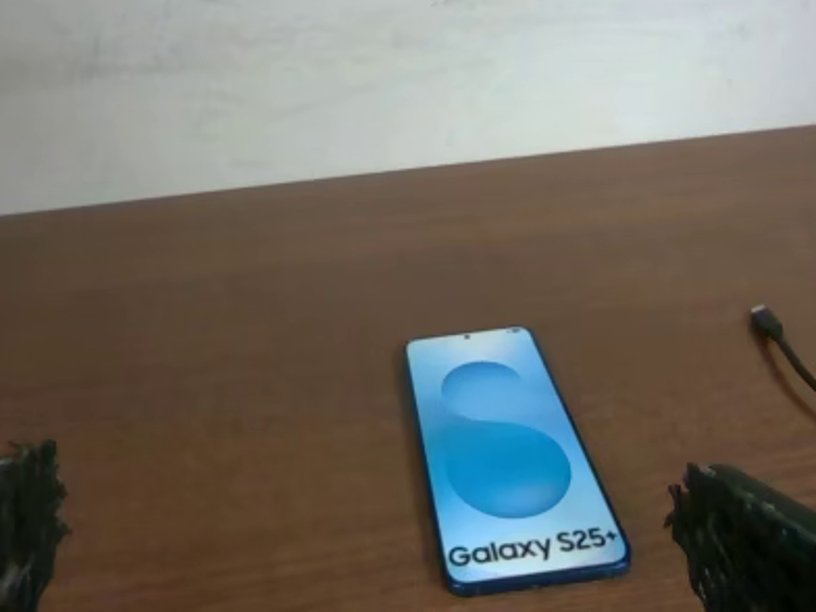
1. Across and up/down, how far is the phone at (531, 533) from where the TCP is pointing in meters?
Right: 0.063 m, down: 0.154 m
2. How far is the phone at (531, 533) in front of your fingers, counting only the gripper's forward direction in meters?
0.129 m
